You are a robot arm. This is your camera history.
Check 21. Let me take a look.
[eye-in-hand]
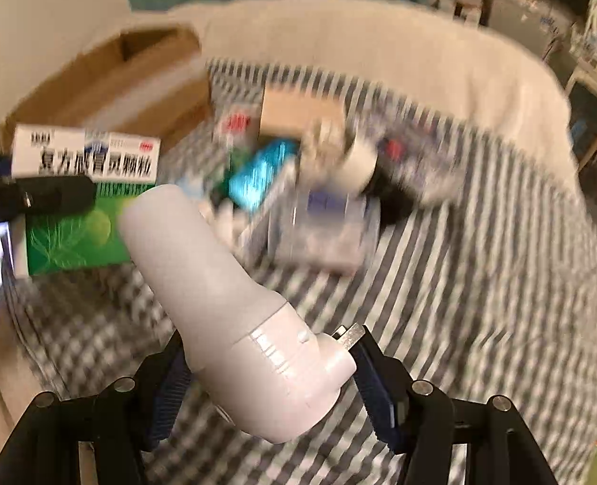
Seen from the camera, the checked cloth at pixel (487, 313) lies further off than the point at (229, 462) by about 41 mm.
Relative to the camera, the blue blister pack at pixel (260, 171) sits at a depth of 278 mm.
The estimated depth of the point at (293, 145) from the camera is 294 mm.
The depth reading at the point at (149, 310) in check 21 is 224 mm.
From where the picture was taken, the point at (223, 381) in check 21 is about 81 mm away.
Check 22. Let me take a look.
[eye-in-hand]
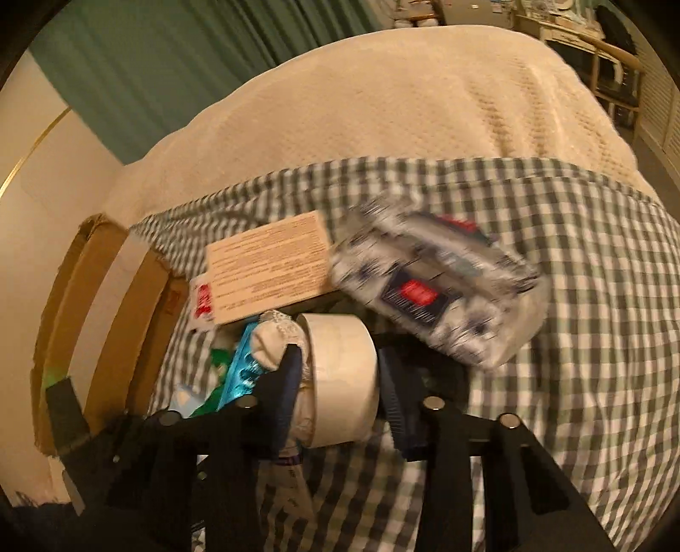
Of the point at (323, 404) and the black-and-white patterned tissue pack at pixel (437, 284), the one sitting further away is the black-and-white patterned tissue pack at pixel (437, 284).
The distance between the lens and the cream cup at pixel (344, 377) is 102 mm.
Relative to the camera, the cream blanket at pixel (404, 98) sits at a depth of 231 mm.
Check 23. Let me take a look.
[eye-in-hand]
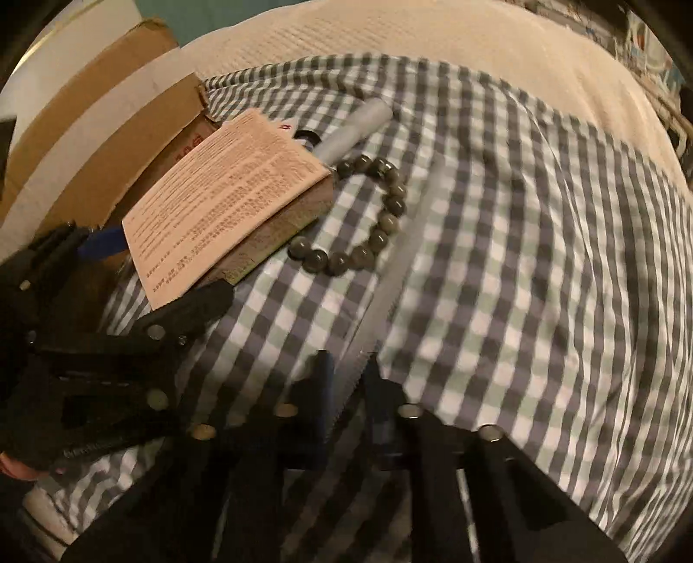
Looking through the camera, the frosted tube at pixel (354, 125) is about 153 mm away.
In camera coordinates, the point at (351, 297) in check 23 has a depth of 123 mm.
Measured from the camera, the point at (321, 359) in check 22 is 104 mm away.
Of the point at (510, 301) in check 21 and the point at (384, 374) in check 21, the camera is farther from the point at (510, 301) in check 21.
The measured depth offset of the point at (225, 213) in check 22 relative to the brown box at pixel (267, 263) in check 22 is 110 mm.
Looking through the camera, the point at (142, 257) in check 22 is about 211 mm away.
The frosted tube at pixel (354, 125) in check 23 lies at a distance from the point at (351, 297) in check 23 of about 116 mm.
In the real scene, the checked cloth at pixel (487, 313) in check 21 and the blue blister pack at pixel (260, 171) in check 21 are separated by 250 mm, point to point.
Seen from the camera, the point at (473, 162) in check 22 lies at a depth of 182 mm.
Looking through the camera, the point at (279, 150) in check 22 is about 296 mm away.
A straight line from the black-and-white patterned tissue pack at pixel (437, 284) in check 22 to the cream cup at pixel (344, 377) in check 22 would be 69 mm long.
